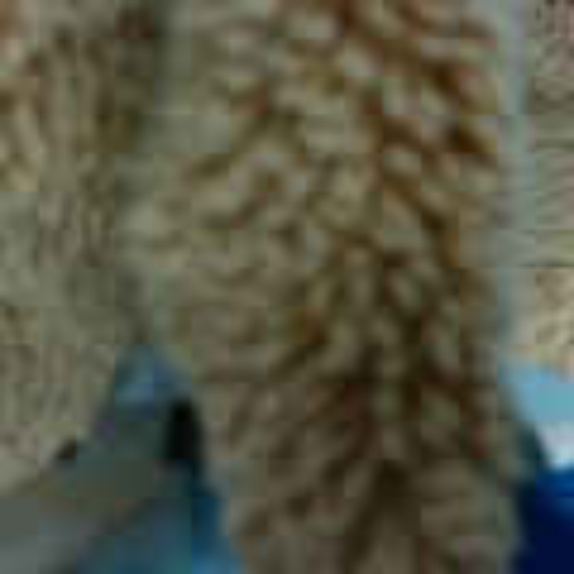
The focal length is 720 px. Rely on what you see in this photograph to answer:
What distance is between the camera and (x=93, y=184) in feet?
0.298

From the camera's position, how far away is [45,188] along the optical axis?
0.090 metres

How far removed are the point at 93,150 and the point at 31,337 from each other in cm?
2.6

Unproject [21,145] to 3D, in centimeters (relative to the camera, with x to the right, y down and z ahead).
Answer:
(-3.4, -1.9, 8.7)

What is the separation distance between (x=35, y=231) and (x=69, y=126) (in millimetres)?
14

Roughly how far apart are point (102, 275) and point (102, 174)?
13mm

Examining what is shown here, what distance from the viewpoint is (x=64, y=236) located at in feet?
0.303

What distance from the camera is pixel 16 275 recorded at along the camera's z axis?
0.093 meters

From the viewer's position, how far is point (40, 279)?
94 mm

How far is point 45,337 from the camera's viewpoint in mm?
96

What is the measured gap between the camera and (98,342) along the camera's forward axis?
0.098 m

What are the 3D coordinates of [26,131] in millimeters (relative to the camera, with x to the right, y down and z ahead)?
(-34, -21, 87)

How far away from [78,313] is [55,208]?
0.014m

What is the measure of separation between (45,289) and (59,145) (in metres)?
0.019

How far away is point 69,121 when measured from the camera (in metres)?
0.087

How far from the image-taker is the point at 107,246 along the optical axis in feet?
0.309

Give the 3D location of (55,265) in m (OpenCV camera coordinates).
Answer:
(-0.033, -0.006, 0.093)
